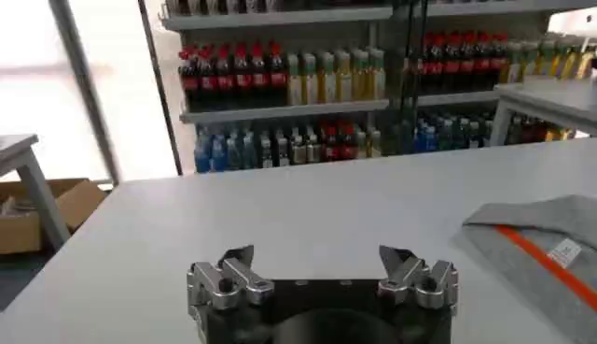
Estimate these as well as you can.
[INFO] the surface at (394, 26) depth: 123 cm
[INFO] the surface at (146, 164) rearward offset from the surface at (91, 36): 33 cm
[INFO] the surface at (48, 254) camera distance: 164 cm
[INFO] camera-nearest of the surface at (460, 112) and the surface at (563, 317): The surface at (563, 317)
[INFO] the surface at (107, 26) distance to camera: 165 cm
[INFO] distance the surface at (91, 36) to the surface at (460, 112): 202 cm
